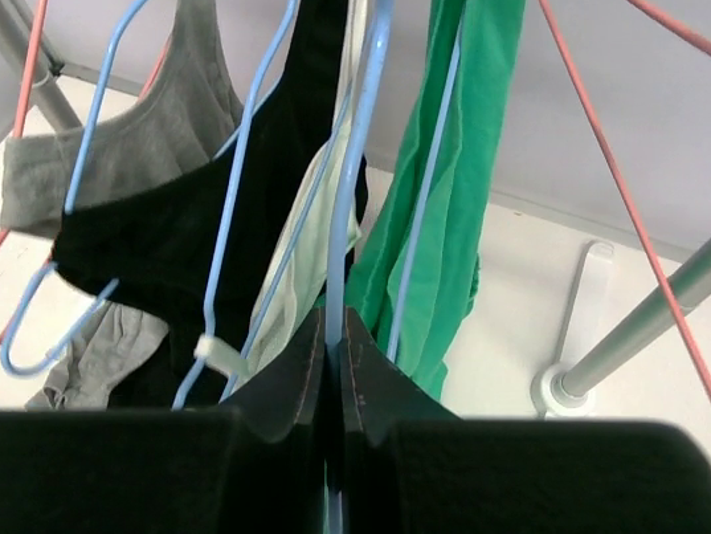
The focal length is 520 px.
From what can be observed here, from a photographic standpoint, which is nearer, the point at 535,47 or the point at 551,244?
the point at 535,47

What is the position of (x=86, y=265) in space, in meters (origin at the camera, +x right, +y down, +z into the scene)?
(-0.151, -0.001, 0.284)

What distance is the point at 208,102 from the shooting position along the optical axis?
1.488 feet

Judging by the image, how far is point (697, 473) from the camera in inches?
1.28

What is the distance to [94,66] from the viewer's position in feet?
2.507

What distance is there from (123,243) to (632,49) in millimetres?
443

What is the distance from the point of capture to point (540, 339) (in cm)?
57.7

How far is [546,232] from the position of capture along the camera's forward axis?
64.0cm

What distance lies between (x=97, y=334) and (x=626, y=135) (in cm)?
58.9

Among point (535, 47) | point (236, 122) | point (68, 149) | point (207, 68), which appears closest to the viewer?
point (68, 149)

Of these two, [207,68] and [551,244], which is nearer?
[207,68]

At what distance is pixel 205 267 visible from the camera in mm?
353

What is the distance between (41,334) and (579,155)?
634 millimetres

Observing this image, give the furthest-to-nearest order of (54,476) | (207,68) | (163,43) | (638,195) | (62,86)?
(62,86)
(163,43)
(638,195)
(207,68)
(54,476)

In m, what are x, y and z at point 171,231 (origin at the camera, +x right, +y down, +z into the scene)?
(-0.114, -0.022, 0.315)

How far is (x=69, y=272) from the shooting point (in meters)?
0.286

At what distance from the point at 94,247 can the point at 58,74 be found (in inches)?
26.02

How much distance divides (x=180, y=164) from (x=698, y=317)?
575 mm

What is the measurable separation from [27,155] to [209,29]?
0.218m

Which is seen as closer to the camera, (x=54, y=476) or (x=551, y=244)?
(x=54, y=476)

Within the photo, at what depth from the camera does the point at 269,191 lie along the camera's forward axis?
0.403 meters

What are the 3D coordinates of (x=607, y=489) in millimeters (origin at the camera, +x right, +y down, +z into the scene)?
(15, 13, 32)

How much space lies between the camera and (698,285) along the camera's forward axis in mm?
298
